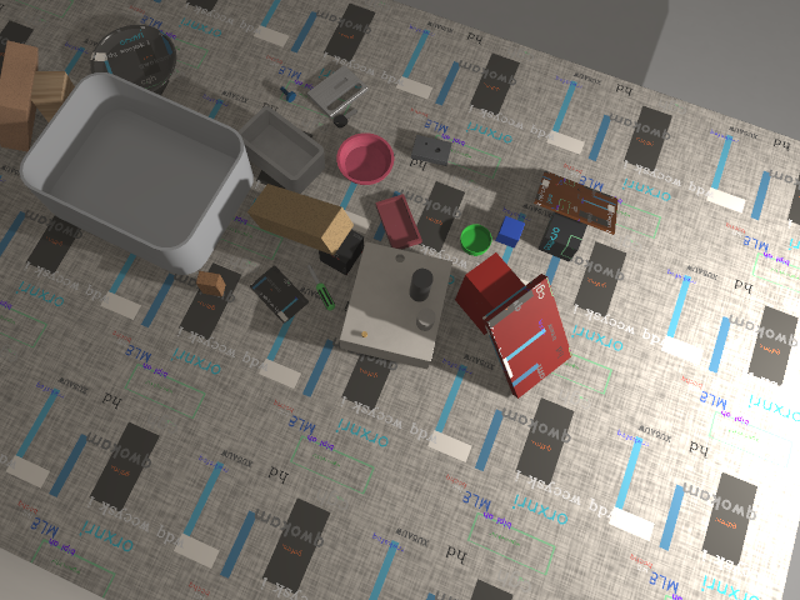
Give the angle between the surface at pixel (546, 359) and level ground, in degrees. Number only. 50
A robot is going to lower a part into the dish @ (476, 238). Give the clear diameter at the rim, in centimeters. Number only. 4.8
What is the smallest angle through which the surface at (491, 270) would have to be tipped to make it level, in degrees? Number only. 0
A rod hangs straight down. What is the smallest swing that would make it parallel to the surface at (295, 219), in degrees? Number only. 65
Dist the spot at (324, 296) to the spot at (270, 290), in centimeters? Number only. 8.9
